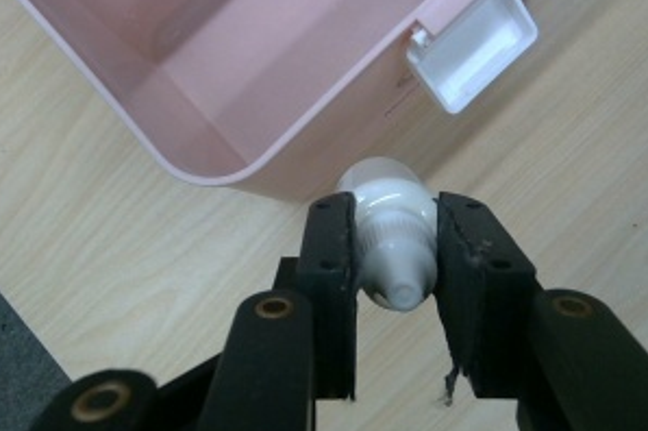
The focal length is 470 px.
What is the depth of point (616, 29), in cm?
27.4
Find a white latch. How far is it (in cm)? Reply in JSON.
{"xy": [459, 57], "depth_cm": 17.1}
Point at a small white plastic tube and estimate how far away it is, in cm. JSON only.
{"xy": [396, 205], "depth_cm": 10.1}
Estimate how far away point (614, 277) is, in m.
0.265
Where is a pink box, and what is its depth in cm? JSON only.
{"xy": [235, 35], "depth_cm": 28.8}
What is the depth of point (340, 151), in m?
0.234
